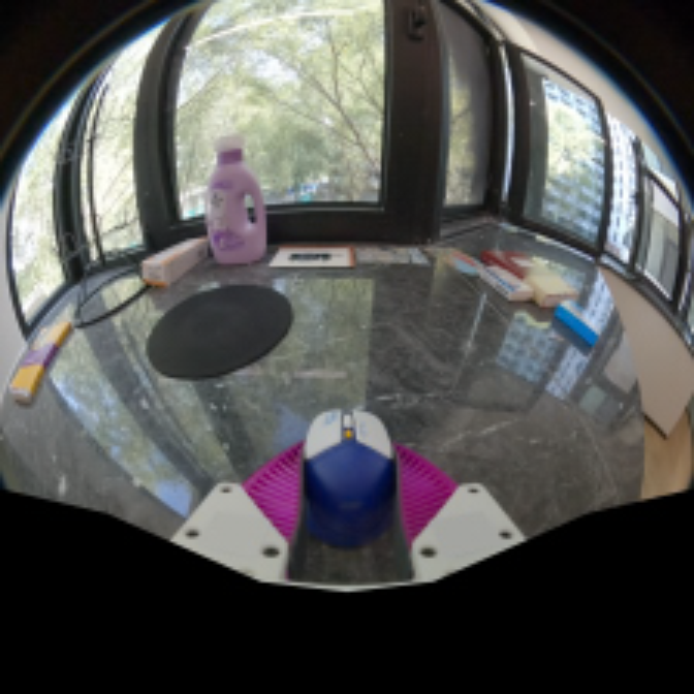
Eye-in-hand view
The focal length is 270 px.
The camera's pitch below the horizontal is 39 deg.
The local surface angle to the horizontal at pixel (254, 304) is 1 deg.
